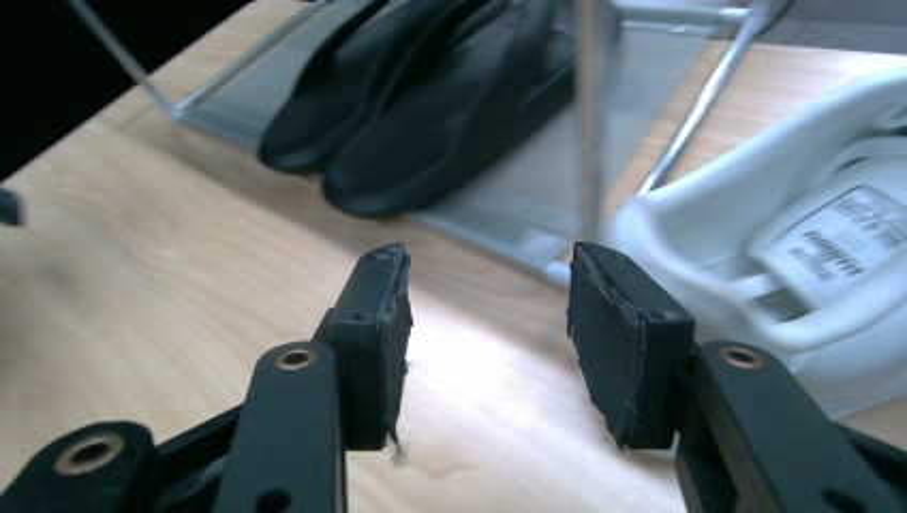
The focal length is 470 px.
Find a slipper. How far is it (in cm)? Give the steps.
Position in the image: (448, 122)
Edge pixels: (341, 207), (565, 28)
Size in the image = √((565 − 341)² + (207 − 28)²) = 287 px
True size ≈ 20.0 cm
Distance = focal length × true size ÷ size in the image = 470 × 20.0 ÷ 287 = 32.8 cm
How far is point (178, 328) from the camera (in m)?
0.309
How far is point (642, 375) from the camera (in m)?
0.074
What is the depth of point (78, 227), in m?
0.413
